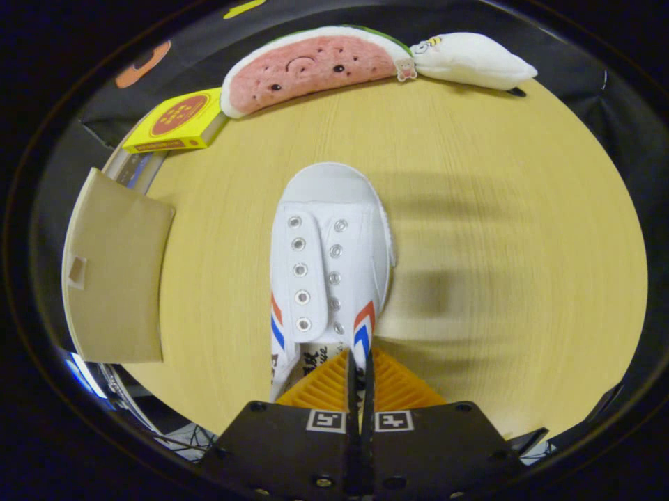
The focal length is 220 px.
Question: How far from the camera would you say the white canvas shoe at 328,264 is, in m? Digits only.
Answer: 0.143

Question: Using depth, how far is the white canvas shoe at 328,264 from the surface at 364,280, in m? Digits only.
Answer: 0.026

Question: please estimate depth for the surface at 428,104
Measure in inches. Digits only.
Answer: 7.9

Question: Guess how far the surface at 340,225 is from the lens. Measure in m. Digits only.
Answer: 0.146

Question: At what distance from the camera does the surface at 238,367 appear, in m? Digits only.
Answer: 0.172

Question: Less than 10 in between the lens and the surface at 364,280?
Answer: Yes.

